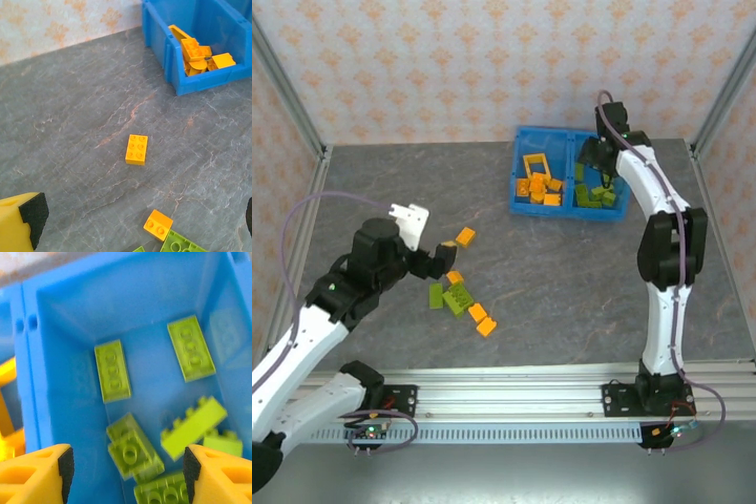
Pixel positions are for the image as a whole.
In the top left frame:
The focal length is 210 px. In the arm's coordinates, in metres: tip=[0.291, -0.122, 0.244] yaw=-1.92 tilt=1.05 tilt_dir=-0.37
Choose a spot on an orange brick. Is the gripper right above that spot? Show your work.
Orange brick: at (137, 149)
Spot straight below the gripper: (144, 246)
Error right in the picture ≈ -0.012 m
Error up in the picture ≈ 0.141 m
Picture right, in the arm's axes = (cos(yaw), sin(yaw)) = (cos(-1.92), sin(-1.92)) = (-0.342, -0.940)
Picture up, in the arm's axes = (-sin(yaw), cos(yaw)) = (0.940, -0.342)
Move = error right × picture right + error up × picture up = -0.012 × (-0.342, -0.940) + 0.141 × (0.940, -0.342) = (0.137, -0.037) m
Goal = tip + move = (0.291, -0.122) + (0.137, -0.037) = (0.428, -0.159) m
Distance to move = √(0.137² + (-0.037)²) = 0.142 m
Lined up (within 0.02 m)? 0.142 ≥ 0.02, so no
